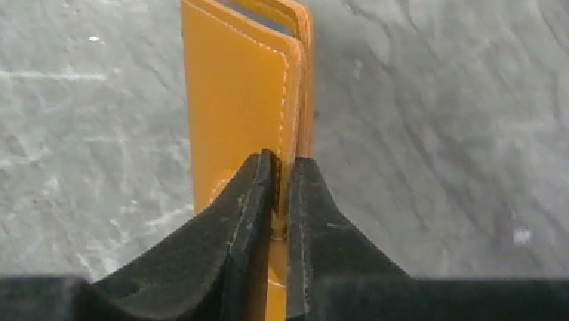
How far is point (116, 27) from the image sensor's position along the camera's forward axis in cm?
24.5

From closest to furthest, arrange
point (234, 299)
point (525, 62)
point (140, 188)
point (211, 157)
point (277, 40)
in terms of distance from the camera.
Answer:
1. point (234, 299)
2. point (277, 40)
3. point (211, 157)
4. point (525, 62)
5. point (140, 188)

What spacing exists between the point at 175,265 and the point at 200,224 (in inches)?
0.68

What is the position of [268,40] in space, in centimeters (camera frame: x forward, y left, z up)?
(14.1, 0.3, 2.7)

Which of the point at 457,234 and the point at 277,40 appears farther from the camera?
the point at 457,234

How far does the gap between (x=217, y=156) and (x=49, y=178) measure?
0.368 ft

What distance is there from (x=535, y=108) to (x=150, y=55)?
0.144 metres

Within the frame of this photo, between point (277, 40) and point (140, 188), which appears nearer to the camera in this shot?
point (277, 40)

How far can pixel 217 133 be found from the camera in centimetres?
17.5

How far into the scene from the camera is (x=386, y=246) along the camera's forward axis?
0.801 feet

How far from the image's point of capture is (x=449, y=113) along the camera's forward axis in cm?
23.2

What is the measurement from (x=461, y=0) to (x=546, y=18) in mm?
30

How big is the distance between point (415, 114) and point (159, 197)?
0.103 meters

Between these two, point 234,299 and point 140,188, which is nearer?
point 234,299

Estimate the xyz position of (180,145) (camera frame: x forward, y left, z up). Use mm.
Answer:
(250, 40, 6)

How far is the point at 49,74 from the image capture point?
25.3 centimetres

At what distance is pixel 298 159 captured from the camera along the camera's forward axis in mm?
143

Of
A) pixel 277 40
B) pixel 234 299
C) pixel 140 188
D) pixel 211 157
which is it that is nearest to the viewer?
pixel 234 299

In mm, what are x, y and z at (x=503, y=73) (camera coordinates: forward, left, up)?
(226, -78, 31)

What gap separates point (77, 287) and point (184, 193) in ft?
0.718

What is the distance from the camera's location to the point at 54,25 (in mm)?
249

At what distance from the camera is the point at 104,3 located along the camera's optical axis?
0.244m

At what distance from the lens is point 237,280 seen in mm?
83
